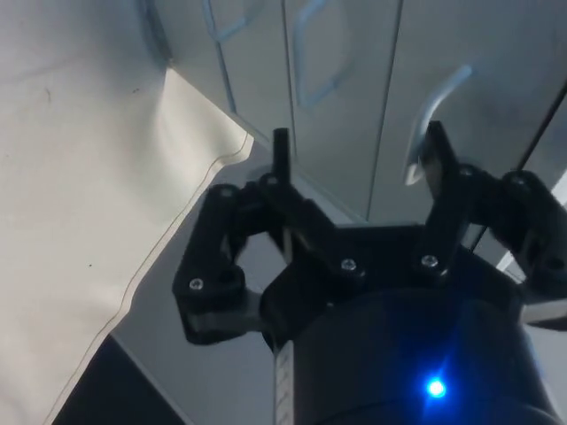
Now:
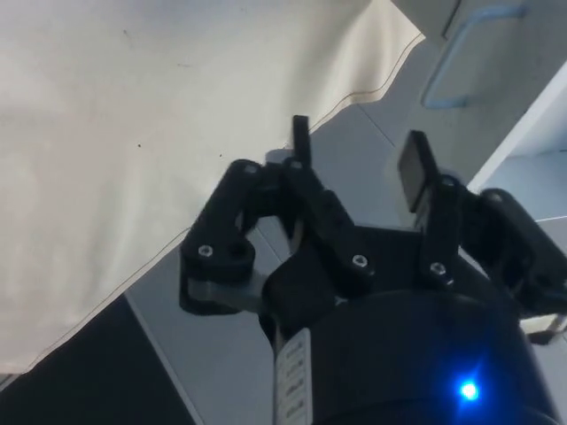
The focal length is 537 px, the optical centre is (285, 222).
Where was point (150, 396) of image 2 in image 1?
out of view
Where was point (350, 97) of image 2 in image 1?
[218, 161]
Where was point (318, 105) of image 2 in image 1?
[179, 185]
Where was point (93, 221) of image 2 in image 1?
out of view
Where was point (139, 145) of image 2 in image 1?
out of view
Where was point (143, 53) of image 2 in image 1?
out of view
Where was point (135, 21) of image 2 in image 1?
out of view
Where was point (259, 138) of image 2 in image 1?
[126, 236]
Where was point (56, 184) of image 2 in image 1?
out of view
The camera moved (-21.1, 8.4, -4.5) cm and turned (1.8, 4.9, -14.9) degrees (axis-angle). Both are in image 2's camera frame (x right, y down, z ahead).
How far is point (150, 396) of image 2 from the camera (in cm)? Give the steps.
Match in image 1: out of view, so can't triangulate
Depth by eye ≈ 132.8 cm
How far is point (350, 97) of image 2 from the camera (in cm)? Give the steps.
Match in image 1: (218, 161)
Lens distortion: small
Corrected for the turn = (218, 161) rotated by (-1.8, -4.9, 14.9) degrees = (188, 156)
Disparity in x = 188 - 350 = -162 px
Pixels from centre = 188 - 285 = -97 px
Depth = (focal length * move right - pixels from centre * move ahead) / disparity = (537 * (-21.1) - (-97) * (-4.5)) / (-162) = (-11330.7 - 436.5) / (-162) = -11767.2 / (-162) = 72.6 cm
